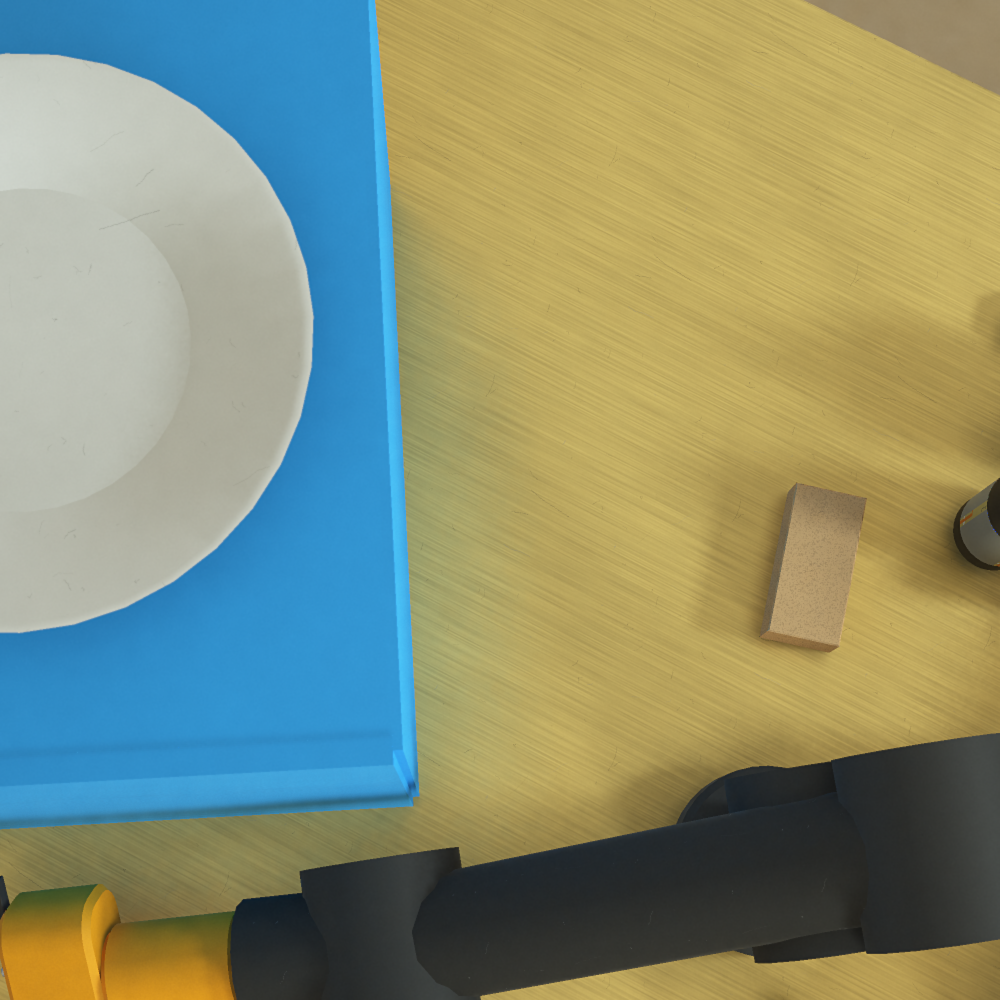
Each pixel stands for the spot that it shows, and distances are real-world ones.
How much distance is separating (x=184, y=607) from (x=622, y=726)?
0.43 metres

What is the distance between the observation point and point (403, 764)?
0.76m

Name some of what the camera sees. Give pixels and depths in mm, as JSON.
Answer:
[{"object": "box", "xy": [813, 567], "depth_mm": 1056}]

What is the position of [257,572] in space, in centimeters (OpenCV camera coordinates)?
(-8.6, 2.6, 68.4)

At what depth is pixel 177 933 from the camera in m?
0.91

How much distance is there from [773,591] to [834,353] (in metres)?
0.15

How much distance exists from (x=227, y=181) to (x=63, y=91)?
69mm

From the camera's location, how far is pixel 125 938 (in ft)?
3.00

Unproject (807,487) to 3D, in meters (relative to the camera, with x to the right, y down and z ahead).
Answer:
(0.170, -0.007, 1.065)

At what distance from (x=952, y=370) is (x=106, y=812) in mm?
537

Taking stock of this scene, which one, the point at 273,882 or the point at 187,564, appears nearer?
the point at 187,564

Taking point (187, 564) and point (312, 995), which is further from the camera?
point (312, 995)

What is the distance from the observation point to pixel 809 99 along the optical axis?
1.14 metres

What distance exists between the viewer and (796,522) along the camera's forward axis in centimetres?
106.1

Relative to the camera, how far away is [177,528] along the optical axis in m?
0.67

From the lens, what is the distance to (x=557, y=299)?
1.11 metres

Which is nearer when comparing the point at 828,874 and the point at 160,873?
the point at 828,874

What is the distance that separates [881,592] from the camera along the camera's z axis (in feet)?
3.56
